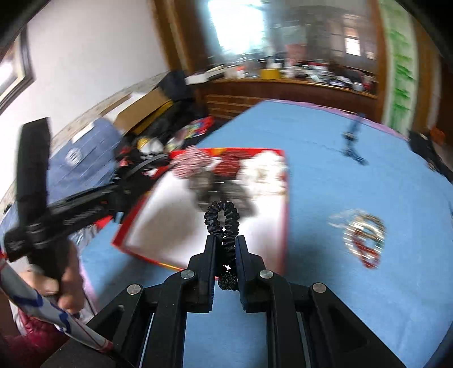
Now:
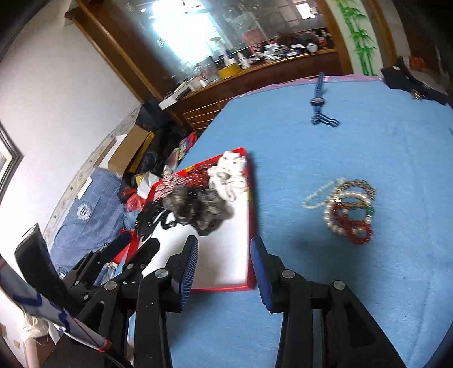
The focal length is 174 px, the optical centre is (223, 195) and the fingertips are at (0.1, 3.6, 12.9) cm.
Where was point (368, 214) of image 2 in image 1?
[378, 246]
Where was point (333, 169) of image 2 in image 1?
[355, 199]
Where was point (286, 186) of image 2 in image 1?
[313, 200]
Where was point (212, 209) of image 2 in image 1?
[240, 203]
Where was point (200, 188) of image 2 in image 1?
[228, 177]
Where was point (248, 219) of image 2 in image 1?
[283, 223]
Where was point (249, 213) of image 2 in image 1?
[284, 218]
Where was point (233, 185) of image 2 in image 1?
[267, 186]
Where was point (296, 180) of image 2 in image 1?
[322, 198]
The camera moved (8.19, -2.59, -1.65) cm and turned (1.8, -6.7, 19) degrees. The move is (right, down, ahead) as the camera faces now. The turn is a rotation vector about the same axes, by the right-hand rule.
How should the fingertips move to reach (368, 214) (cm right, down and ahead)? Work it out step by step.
Match in image 1: (378, 246)
Lens distortion: too large to triangulate
Estimated depth ≈ 16.1 cm
Right of the camera ≈ 18.3 cm
Down from the camera ≈ 2.4 cm
From the fingertips = (right, down, depth) - fingertips = (18.3, 2.4, 16.1) - (0.1, 3.6, 12.9) = (18.2, -1.2, 3.2) cm
Between the fingers? no
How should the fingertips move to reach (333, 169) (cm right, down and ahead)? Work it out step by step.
Match in image 1: (355, 199)
Lens distortion: too large to triangulate
Estimated depth ≈ 23.5 cm
Right of the camera ≈ 17.5 cm
Down from the camera ≈ -4.2 cm
From the fingertips = (right, down, depth) - fingertips = (17.5, -4.2, 23.5) - (0.1, 3.6, 12.9) = (17.4, -7.8, 10.6) cm
Between the fingers? no
